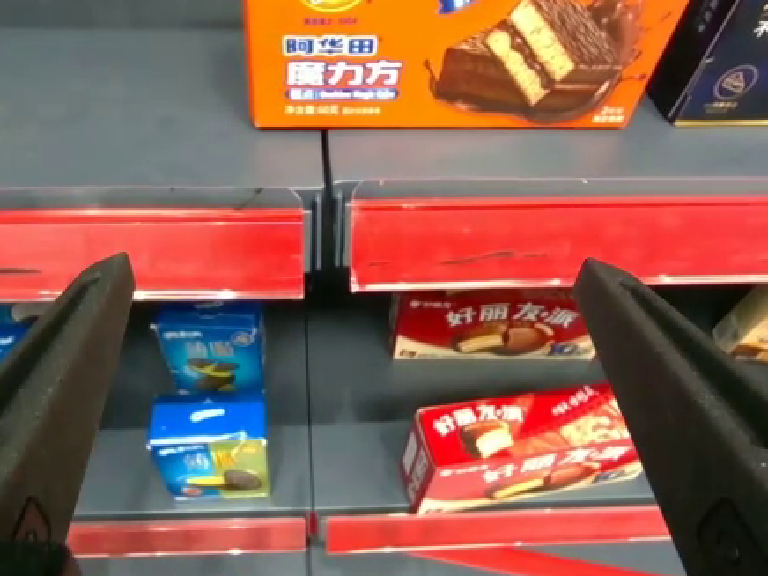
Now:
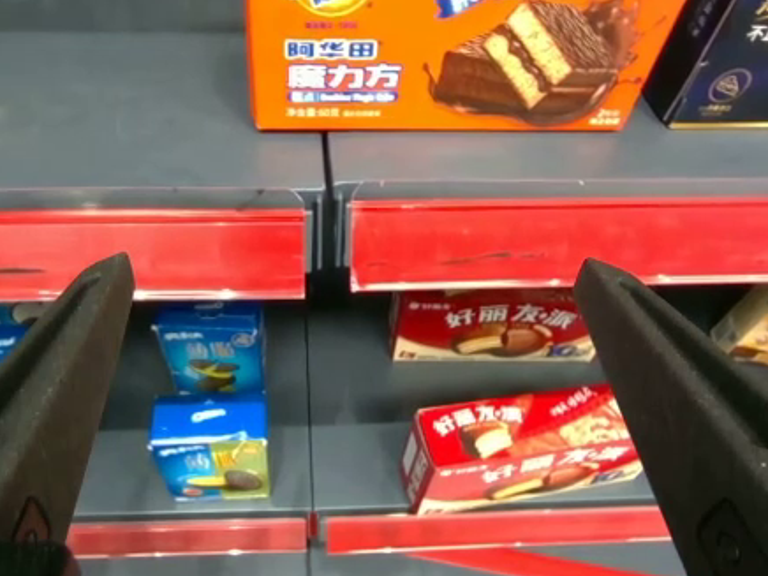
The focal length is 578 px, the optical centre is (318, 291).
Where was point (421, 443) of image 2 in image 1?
[422, 442]
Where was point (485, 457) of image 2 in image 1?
[486, 456]
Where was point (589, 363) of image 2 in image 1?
[590, 362]
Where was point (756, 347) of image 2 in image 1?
[759, 346]
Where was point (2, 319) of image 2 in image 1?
[1, 318]
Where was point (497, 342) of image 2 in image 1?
[498, 341]
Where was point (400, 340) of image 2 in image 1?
[401, 339]
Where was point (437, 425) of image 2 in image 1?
[438, 424]
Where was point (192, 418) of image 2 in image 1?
[192, 417]
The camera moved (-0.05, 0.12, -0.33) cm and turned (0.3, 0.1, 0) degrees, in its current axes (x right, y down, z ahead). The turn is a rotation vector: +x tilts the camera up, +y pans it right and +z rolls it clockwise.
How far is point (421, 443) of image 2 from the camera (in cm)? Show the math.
In image 1: (422, 442)
Lens distortion: small
Without the rotation = (422, 442) rotated by (-0.3, -0.1, 0) degrees = (421, 445)
Disparity in y = 445 − 443 = 2 px, too small to triangulate
Estimated depth ≈ 50.3 cm
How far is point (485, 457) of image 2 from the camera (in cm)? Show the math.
In image 1: (486, 456)
Lens distortion: small
Without the rotation = (486, 456) rotated by (-0.3, -0.1, 0) degrees = (485, 459)
Disparity in y = 459 − 457 = 2 px, too small to triangulate
Estimated depth ≈ 48.5 cm
